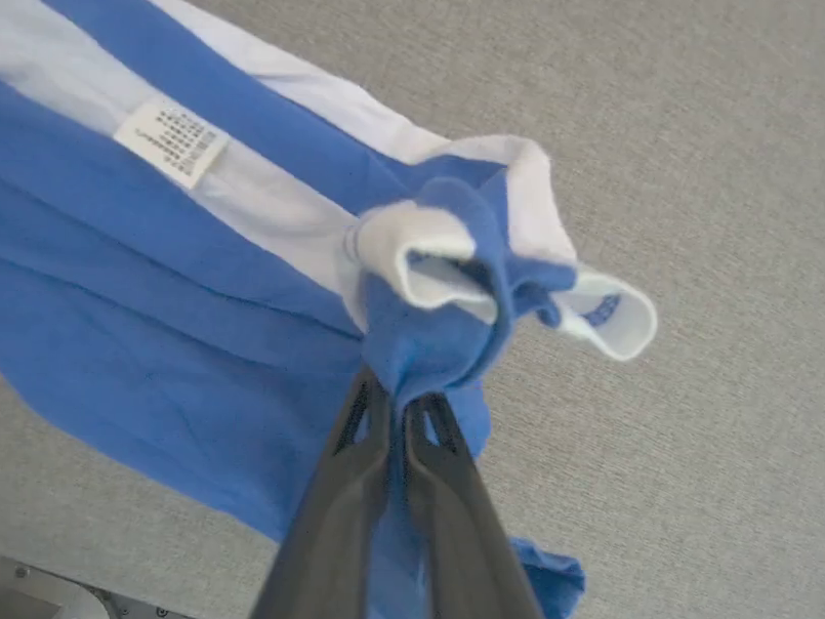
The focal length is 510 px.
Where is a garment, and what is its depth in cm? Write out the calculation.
Location: (177, 299)
Opposite edges: (103, 451), (266, 46)
Size in pixels = √((266 − 103)² + (451 − 46)²) = 437 px
Real size ≈ 15.5 cm
Distance = focal length × real size ÷ size in pixels = 510 × 15.5 ÷ 437 = 18.1 cm
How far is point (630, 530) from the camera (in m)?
0.231
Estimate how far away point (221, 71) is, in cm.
16.9
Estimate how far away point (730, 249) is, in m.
0.223
